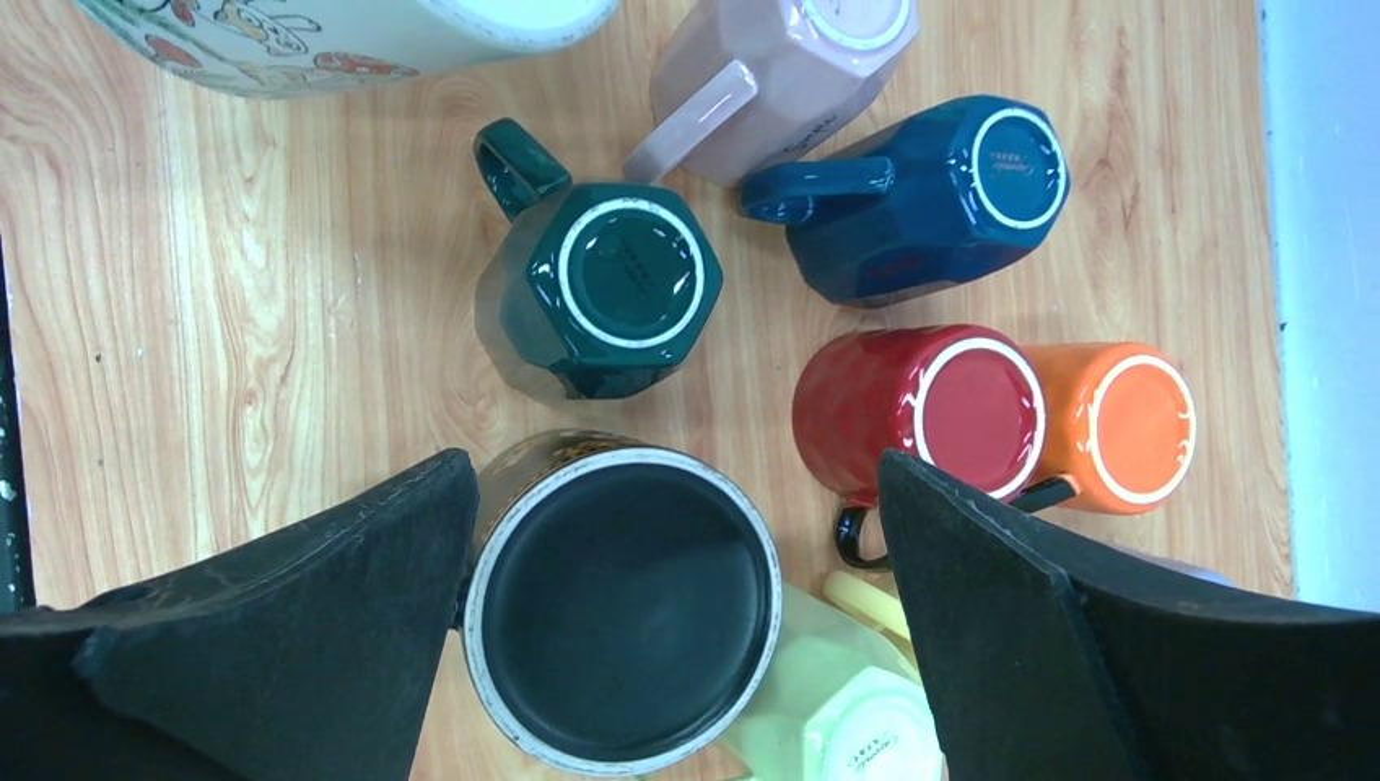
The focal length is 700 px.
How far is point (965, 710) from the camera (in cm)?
7.2
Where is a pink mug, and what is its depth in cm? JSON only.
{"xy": [773, 69], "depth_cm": 25.4}
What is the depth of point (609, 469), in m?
0.213
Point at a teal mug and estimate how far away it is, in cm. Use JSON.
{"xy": [601, 283], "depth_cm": 21.3}
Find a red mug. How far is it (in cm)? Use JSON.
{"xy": [926, 391], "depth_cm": 28.5}
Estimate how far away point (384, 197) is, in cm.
29.6
